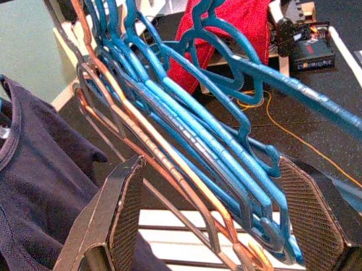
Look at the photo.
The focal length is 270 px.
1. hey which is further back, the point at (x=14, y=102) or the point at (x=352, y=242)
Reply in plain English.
The point at (x=14, y=102) is more distant.
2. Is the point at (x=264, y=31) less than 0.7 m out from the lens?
Nope
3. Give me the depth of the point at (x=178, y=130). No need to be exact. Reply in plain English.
0.17 m.
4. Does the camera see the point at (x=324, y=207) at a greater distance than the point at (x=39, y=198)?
Nope
